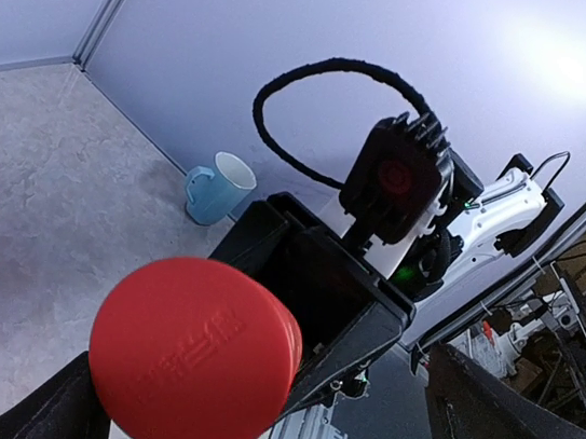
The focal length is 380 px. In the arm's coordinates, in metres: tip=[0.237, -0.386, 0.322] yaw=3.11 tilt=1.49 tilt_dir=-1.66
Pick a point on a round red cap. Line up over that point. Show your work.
Round red cap: pixel (194, 350)
Going straight down, the gripper lands: below the picture
Gap right in the picture ≈ -0.024 m
Gap up in the picture ≈ -0.004 m
Picture right, in the arm's axes = (cos(yaw), sin(yaw)) = (cos(3.11), sin(3.11)) = (-1.000, 0.032)
Picture up, in the arm's axes = (-sin(yaw), cos(yaw)) = (-0.032, -1.000)
Move = gap right × picture right + gap up × picture up = -0.024 × (-1.000, 0.032) + (-0.004) × (-0.032, -1.000) = (0.024, 0.003) m
New position = tip + move = (0.237, -0.386) + (0.024, 0.003) = (0.261, -0.383) m
Length of the move = √(0.024² + 0.003²) = 0.024 m
Lined up already (within 0.02 m)? 0.024 ≥ 0.02, so no
